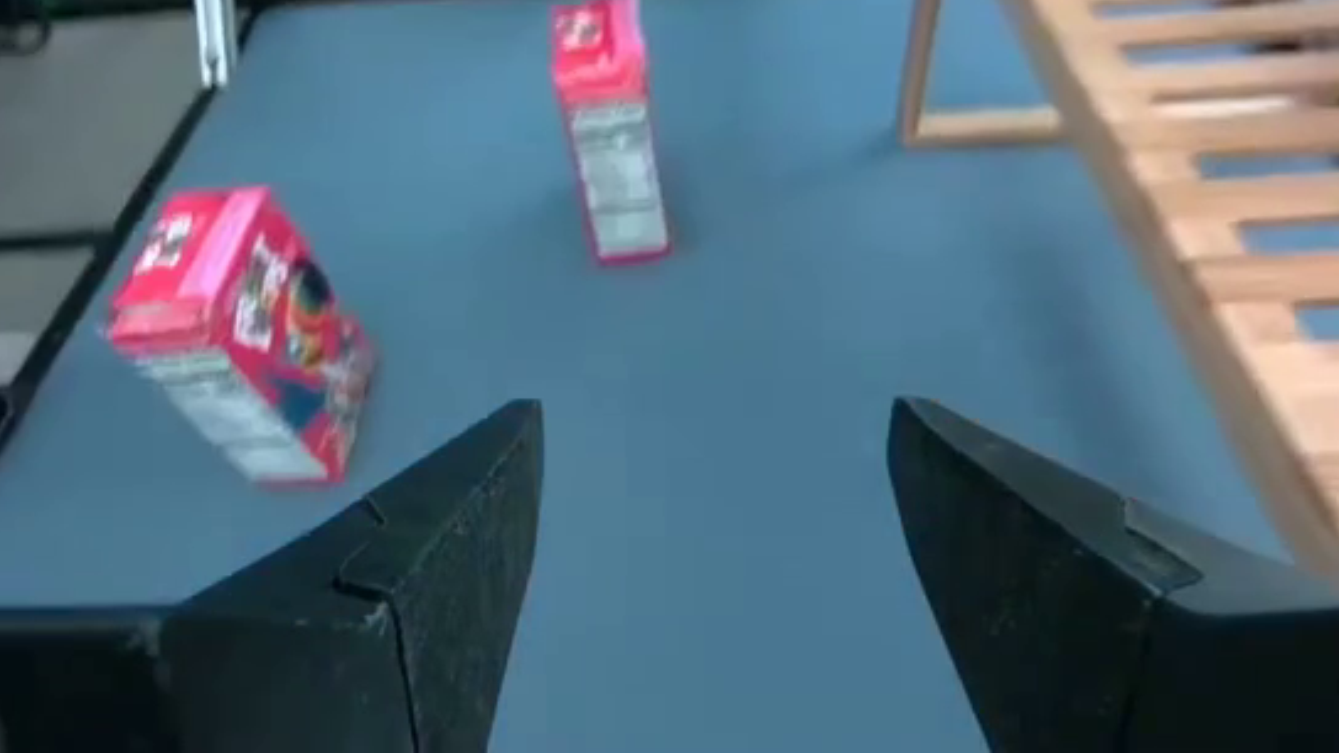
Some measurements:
Q: I need the length of the box at pixel x=230, y=323. Roughly is fine. Spell it out.
A: twelve centimetres
Q: Grasp planning: width of the box at pixel x=230, y=323? Roughly is fine. Spell it out.
A: eight centimetres
Q: i need the depth for the box at pixel x=230, y=323
Roughly is fine. Spell it out.
A: twenty-nine centimetres
